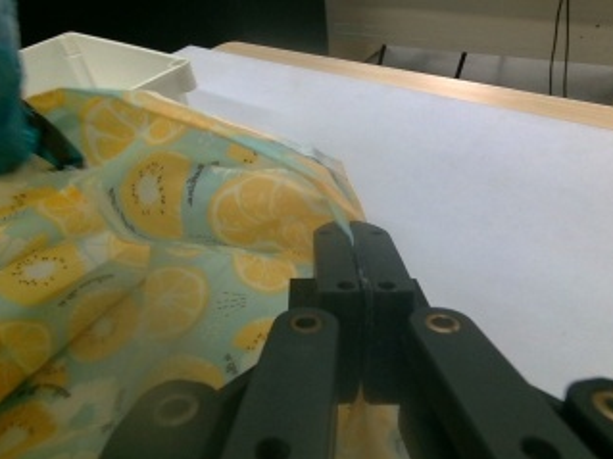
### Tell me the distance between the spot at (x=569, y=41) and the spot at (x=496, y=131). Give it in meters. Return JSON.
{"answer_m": 1.189}

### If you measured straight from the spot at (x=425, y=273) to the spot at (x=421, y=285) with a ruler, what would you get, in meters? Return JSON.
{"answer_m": 0.009}

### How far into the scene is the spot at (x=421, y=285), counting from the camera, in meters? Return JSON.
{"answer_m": 0.244}

